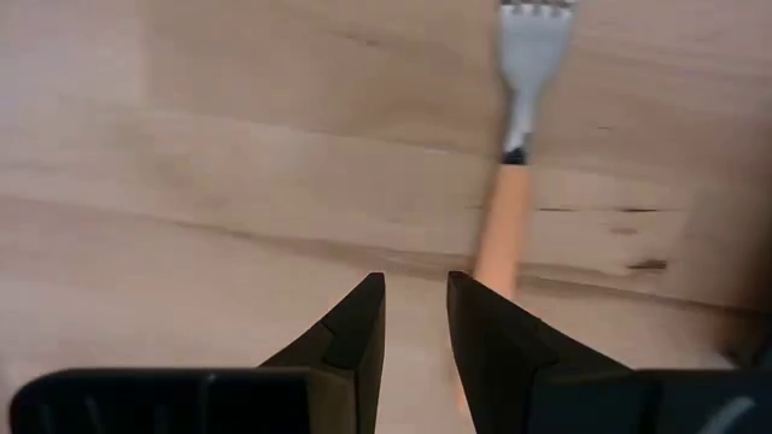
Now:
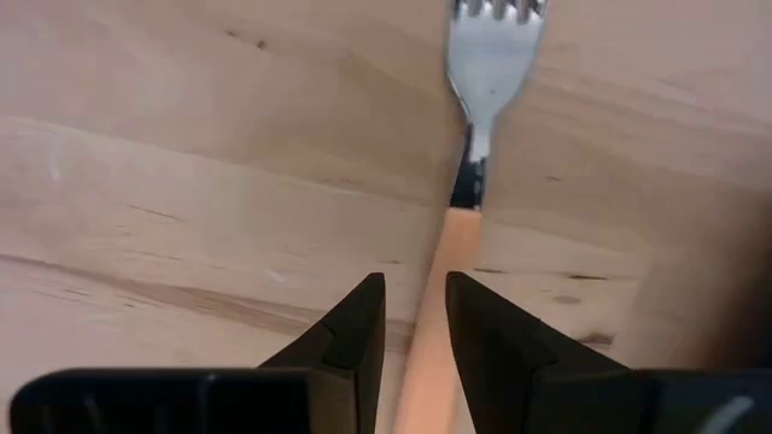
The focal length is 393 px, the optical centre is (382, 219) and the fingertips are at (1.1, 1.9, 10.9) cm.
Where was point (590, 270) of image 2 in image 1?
[642, 204]
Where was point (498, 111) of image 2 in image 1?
[537, 87]
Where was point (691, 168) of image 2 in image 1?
[725, 109]
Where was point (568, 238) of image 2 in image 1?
[620, 177]
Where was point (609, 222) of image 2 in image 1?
[655, 161]
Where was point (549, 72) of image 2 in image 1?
[591, 40]
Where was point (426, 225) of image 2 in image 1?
[484, 174]
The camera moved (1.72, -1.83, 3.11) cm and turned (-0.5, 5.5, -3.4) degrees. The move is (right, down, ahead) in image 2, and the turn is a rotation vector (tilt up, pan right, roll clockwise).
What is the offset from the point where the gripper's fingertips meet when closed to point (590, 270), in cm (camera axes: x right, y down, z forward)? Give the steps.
Match in image 1: (642, 204)
Lens distortion: small
Without the rotation = (642, 204) rotated by (0.5, -5.5, 3.4) degrees = (591, 215)
Disparity in y = 215 - 270 = -55 px
Pixels from centre = 215 - 219 = -4 px
Depth = (focal length * move down - pixels from centre * move ahead) / disparity = (393 * (-1.83) - (-4) * 3.11) / (-55) = (-719.19 - (-12.44)) / (-55) = -706.75 / (-55) = 12.8 cm
Right of the camera = (x - centre x) * depth / focal length = (590 - 382) * 12.8 / 393 = 6.8 cm
Down from the camera = (y - centre y) * depth / focal length = (270 - 219) * 12.8 / 393 = 1.7 cm
From the fingertips = (right, down, depth) - fingertips = (6.8, 1.7, 12.8) - (1.1, 1.9, 10.9) = (5.7, -0.2, 1.9) cm
Between the fingers? no
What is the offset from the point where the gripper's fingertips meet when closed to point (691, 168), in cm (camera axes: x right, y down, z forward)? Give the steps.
Match in image 1: (725, 109)
Lens distortion: small
Without the rotation = (725, 109) rotated by (0.5, -5.5, 3.4) degrees = (670, 132)
Disparity in y = 132 - 168 = -36 px
Pixels from centre = 132 - 219 = -87 px
Depth = (focal length * move down - pixels from centre * move ahead) / disparity = (393 * (-1.83) - (-87) * 3.11) / (-36) = (-719.19 - (-270.57)) / (-36) = -448.62 / (-36) = 12.5 cm
Right of the camera ~ 10.0 cm
Down from the camera ~ -1.6 cm
From the fingertips = (right, down, depth) - fingertips = (10.0, -1.6, 12.5) - (1.1, 1.9, 10.9) = (8.9, -3.5, 1.6) cm
Between the fingers? no
